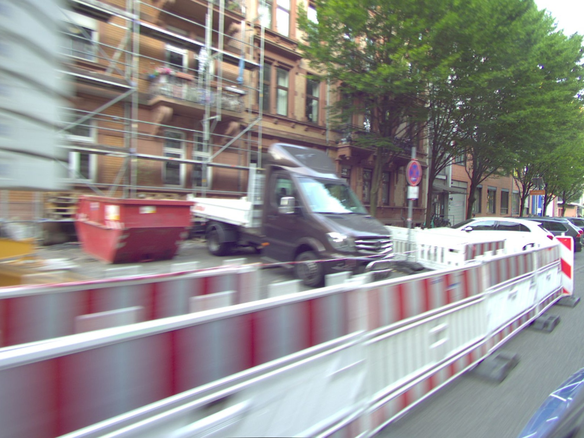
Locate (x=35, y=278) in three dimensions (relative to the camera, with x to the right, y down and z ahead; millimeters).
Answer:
(-4150, 932, 5648)

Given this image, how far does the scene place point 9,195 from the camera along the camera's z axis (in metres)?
9.78

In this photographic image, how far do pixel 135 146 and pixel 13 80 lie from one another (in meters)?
9.19

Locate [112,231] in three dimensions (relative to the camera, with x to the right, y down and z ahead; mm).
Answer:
(-3954, 270, 7748)

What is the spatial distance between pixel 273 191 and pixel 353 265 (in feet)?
8.07

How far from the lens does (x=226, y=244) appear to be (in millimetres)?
9788

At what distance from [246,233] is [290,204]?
2751 millimetres

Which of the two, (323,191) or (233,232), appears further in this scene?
(233,232)

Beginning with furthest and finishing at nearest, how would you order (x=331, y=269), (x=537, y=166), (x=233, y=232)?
1. (x=537, y=166)
2. (x=233, y=232)
3. (x=331, y=269)

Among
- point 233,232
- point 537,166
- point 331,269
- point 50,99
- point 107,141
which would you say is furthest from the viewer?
point 537,166

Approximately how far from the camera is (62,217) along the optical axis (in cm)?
980

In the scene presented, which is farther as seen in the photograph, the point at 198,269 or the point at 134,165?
the point at 134,165

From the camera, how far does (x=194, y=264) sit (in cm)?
834

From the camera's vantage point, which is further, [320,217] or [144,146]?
[144,146]

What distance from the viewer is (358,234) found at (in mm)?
6791

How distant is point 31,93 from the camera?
2689 millimetres

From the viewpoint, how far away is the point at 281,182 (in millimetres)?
7949

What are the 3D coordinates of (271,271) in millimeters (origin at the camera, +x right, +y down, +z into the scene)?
(-472, 1153, 8245)

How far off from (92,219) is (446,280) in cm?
845

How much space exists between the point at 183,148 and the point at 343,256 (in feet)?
29.9

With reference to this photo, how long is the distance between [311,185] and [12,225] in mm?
8527

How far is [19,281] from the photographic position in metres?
5.49

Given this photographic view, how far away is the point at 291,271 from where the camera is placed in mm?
8487
